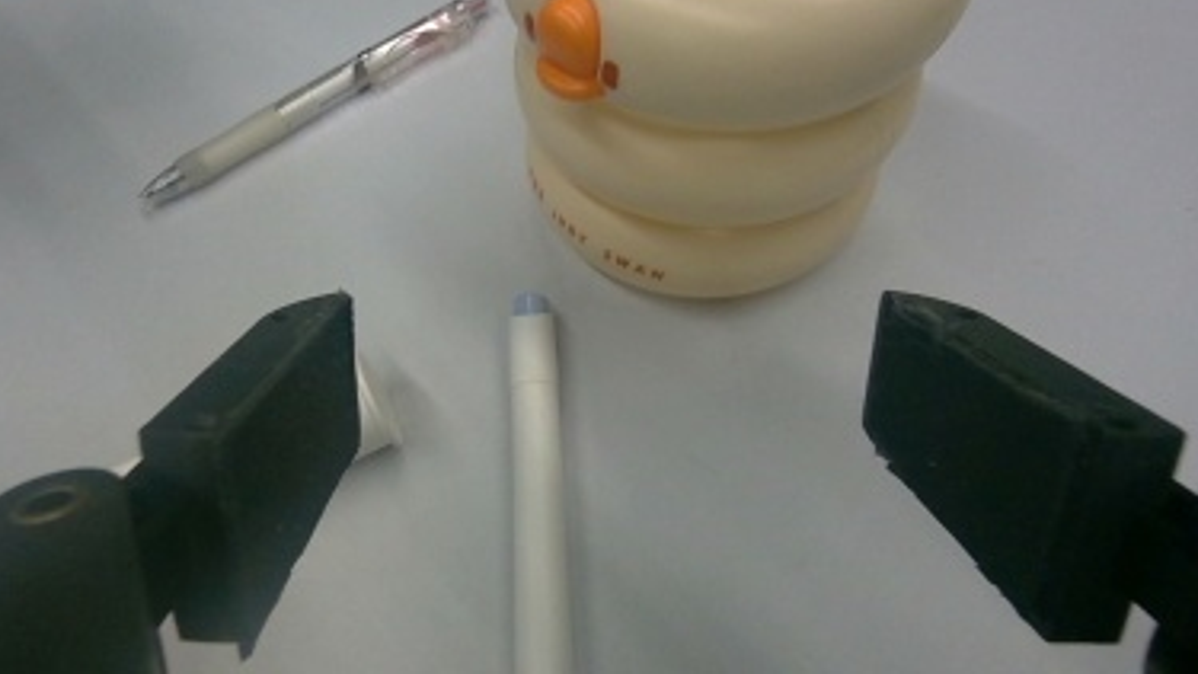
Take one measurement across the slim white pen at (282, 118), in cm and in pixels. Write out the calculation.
Physical size ≈ 14.6 cm
Opposite edges: (141, 197), (487, 5)
Size in the image = √((487 − 141)² + (197 − 5)²) = 396 px
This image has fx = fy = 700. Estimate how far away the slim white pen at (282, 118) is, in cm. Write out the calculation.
Distance from the camera = focal length × physical size ÷ size in the image = 700 × 14.6 ÷ 396 = 25.8 cm
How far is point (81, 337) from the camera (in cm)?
21.1
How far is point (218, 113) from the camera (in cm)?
26.0
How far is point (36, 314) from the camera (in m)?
0.217
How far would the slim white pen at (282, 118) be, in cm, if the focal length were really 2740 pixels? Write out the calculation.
Distance from the camera = focal length × physical size ÷ size in the image = 2740 × 14.6 ÷ 396 = 101.0 cm
